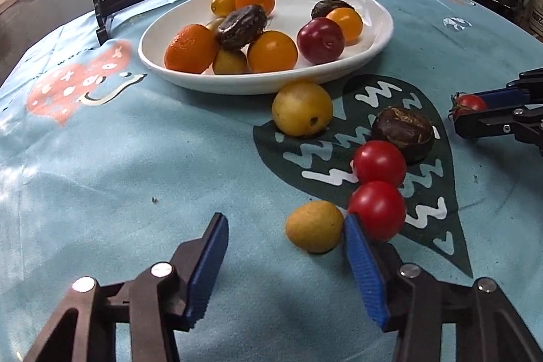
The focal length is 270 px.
In the photo, is the small yellow fruit at pixel (314, 226) further right or further left than the dark brown fruit at pixel (404, 135)? Answer in JSON.
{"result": "left"}
To place the yellow plum at the small yellow fruit at pixel (314, 226), would a person move it down or up in the picture? Answer in JSON.
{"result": "down"}
For the yellow plum, the stationary target, which direction must the dark brown fruit at pixel (404, 135) be moved horizontally in the image? Answer in JSON.
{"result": "left"}
Depth from the camera, the blue patterned cloth at pixel (107, 155) as reference: is the small yellow fruit at pixel (314, 226) farther or closer? Answer in JSON.
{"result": "closer"}
If the robot picked up the yellow plum, would it need to carry it left or right to reach the blue patterned cloth at pixel (107, 155)? Answer in JSON.
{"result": "left"}
State whether the blue patterned cloth at pixel (107, 155) lies to the right or left of the white oval plate at pixel (374, 13) as seen in the image. Answer in JSON.
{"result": "left"}
